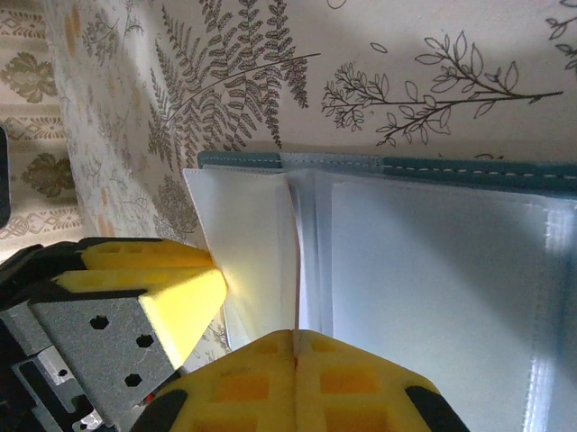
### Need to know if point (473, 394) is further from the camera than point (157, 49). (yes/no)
no

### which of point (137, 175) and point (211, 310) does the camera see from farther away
point (137, 175)

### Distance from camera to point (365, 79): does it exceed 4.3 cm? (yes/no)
yes

